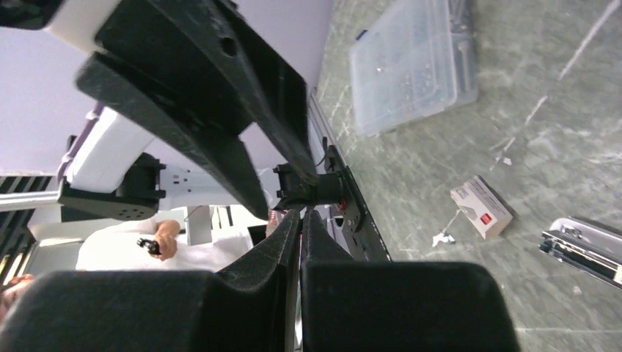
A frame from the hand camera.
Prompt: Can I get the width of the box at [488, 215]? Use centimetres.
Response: Approximately 3.1 centimetres

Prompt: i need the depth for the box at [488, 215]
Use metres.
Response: Approximately 0.286 metres

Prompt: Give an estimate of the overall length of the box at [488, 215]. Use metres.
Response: Approximately 0.053 metres

